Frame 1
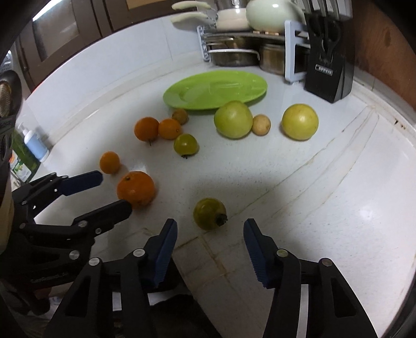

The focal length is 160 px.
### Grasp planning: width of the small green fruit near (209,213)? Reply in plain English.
roughly 2.9cm

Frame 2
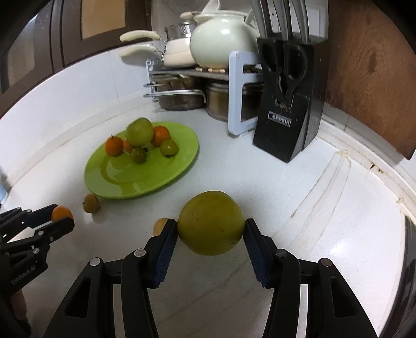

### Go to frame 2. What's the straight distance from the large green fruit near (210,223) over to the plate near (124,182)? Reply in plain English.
18.5cm or so.

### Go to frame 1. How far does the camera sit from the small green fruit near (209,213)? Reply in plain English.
It's about 12.8cm away.

